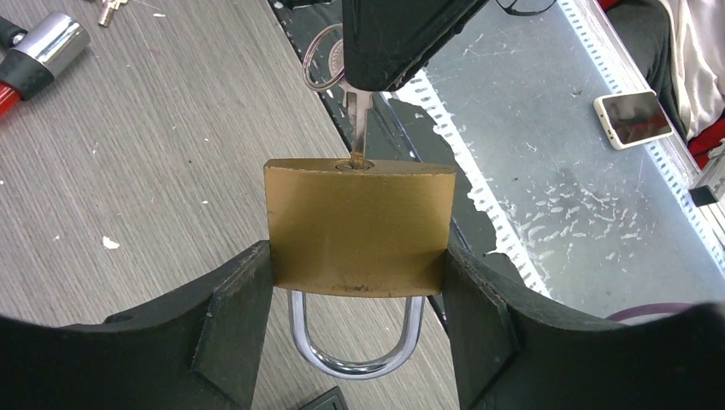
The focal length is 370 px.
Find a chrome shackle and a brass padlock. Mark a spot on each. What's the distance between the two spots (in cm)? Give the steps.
Chrome shackle: at (355, 370), depth ≈ 16.4 cm
Brass padlock: at (359, 222), depth ≈ 12.8 cm
Offset across the image ≈ 6.8 cm
Depth offset = 16.4 − 12.8 = 3.6 cm
Straight-line distance = √(offset across the image² + depth offset²) = √(6.8² + 3.6²) = 7.7 cm
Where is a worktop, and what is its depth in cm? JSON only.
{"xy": [155, 171], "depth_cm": 25.6}
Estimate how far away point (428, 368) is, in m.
0.300
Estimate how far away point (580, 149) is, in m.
0.475
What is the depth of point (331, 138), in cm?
32.5
